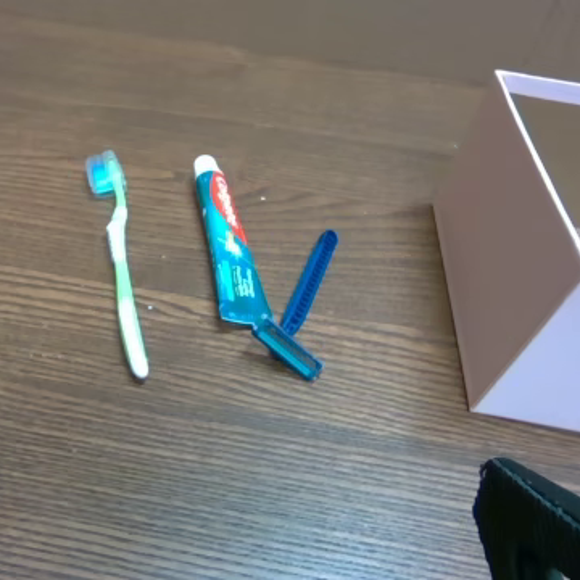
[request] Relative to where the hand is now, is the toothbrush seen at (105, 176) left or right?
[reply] left
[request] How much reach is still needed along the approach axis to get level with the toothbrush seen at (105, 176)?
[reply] 29.3 cm
